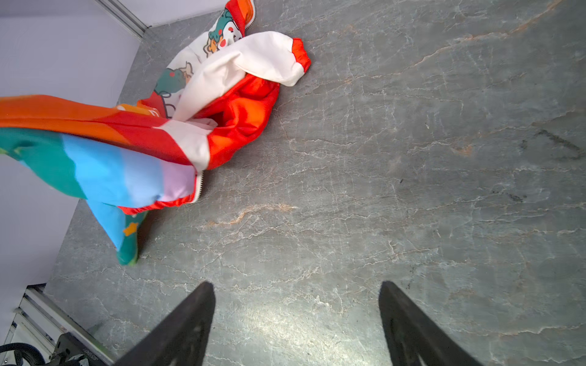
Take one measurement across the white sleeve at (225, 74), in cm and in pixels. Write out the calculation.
Real span ≈ 18.2 cm
Opposite edges: (185, 88), (293, 53)
Apparent span = √((293 - 185)² + (88 - 53)²) = 114 px
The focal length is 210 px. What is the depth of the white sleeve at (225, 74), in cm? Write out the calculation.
Depth = focal length × real span / apparent span = 210 × 18.2 / 114 = 33.5 cm
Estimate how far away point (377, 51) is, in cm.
31.8
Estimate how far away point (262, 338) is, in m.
0.276
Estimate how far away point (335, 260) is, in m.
0.267
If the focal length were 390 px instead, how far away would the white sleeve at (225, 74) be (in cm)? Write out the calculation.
Depth = focal length × real span / apparent span = 390 × 18.2 / 114 = 62.3 cm
